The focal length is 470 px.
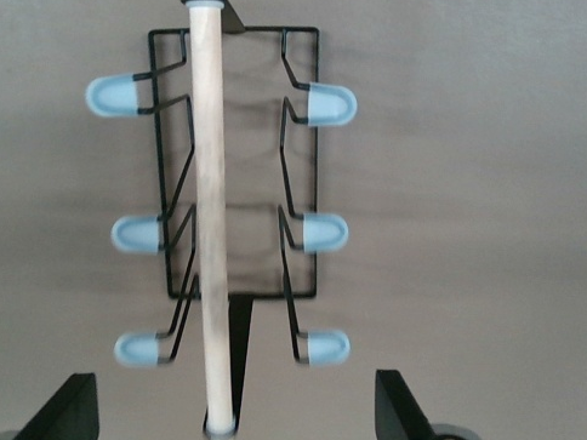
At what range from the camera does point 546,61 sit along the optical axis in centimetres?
37.1

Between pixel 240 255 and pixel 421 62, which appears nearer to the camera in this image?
pixel 421 62

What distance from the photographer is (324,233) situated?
0.251 m

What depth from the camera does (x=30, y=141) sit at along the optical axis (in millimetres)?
372

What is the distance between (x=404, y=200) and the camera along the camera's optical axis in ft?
1.318

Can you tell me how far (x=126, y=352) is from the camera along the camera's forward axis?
0.873ft

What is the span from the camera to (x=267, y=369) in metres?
0.448

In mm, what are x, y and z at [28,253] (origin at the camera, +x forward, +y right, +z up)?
(403, -234, -30)

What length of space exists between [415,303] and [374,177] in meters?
0.125

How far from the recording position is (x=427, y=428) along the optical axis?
0.120m

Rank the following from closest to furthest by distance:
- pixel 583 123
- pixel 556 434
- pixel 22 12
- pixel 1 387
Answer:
pixel 22 12 < pixel 583 123 < pixel 1 387 < pixel 556 434

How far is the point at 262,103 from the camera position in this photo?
1.218 ft

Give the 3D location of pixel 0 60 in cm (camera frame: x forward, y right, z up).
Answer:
(35.1, -23.1, 12.6)

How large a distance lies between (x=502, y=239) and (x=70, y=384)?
37.4 cm

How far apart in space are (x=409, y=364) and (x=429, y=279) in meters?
0.088

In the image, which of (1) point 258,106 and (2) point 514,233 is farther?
(2) point 514,233

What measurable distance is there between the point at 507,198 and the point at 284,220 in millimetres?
189

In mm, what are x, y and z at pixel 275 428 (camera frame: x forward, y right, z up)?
(469, -18, -206)

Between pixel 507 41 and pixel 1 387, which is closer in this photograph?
pixel 507 41

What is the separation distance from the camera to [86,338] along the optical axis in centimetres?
43.1

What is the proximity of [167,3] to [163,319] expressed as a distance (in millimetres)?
270

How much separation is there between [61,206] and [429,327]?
345mm

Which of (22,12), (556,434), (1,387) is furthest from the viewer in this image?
(556,434)
